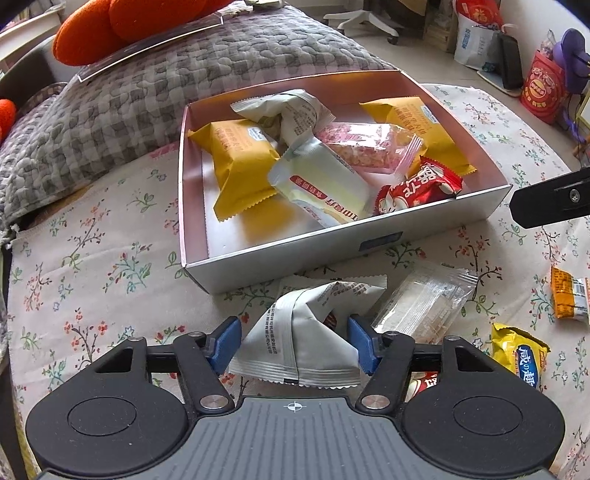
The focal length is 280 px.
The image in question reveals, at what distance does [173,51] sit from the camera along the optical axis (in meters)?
0.27

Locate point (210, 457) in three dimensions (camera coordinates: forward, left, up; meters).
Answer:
(0.041, 0.017, -0.040)

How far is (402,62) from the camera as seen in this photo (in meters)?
1.08

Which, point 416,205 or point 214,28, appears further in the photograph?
point 214,28

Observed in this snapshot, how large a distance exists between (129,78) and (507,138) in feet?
1.67

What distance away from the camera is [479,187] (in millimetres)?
206

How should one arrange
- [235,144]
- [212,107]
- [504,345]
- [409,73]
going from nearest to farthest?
[504,345], [235,144], [212,107], [409,73]

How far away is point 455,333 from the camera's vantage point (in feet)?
0.54

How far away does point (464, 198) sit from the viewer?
0.536 ft

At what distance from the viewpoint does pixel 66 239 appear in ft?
0.72

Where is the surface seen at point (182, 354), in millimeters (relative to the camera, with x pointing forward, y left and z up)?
(82, 38, -33)

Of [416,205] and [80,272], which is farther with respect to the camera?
[80,272]

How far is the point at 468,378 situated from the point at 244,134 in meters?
0.22

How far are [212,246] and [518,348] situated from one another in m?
0.23

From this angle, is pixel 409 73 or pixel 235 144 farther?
pixel 409 73

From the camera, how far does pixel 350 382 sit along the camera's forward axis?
0.12 m

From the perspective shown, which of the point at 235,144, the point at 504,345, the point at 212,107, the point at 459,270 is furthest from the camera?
the point at 212,107

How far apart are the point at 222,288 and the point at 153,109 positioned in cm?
22.4

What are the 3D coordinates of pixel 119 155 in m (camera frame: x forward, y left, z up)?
(0.261, 0.209, 0.118)

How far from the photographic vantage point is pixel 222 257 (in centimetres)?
15.2

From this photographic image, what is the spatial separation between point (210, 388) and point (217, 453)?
24 millimetres

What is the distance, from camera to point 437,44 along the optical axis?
3.960ft

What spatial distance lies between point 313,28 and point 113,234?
362 mm
